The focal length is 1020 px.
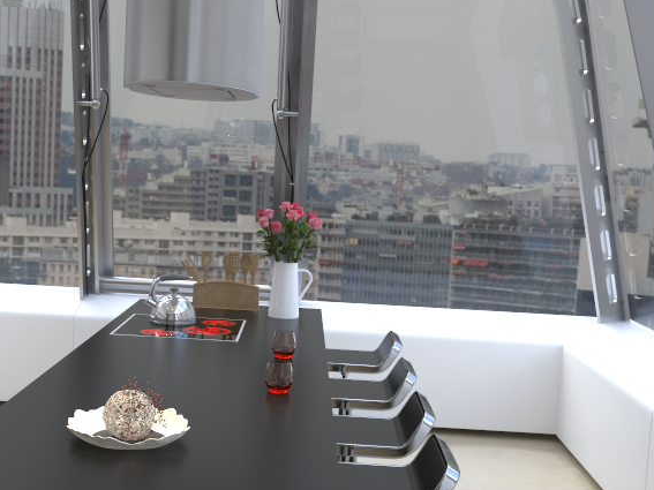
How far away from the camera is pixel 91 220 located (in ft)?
21.9

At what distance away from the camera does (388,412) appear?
6434 mm

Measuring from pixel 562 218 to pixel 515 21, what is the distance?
1.31 meters

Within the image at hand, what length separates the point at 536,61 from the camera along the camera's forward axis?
250 inches

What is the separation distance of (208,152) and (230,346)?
249cm

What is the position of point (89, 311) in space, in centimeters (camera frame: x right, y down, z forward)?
(-151, 42, 641)

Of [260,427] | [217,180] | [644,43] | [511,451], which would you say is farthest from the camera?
[217,180]

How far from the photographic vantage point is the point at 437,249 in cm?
677

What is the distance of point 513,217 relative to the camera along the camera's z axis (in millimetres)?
6691

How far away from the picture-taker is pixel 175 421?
287cm

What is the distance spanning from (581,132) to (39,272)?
11.9ft

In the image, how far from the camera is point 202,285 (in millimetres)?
5439

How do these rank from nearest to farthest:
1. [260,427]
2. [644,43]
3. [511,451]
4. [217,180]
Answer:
1. [260,427]
2. [644,43]
3. [511,451]
4. [217,180]

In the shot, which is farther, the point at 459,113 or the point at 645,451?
the point at 459,113

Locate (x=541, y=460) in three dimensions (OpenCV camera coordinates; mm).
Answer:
(1253, 1264, 6024)

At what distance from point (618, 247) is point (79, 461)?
4.88 metres

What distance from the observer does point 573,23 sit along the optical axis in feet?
20.5

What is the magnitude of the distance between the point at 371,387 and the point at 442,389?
7.64 feet

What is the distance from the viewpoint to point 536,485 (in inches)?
217

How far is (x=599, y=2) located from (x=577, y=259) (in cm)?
171

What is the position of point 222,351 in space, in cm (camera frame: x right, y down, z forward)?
(-43, 44, 418)

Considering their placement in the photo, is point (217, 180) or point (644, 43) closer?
point (644, 43)

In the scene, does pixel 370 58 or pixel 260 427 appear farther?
pixel 370 58
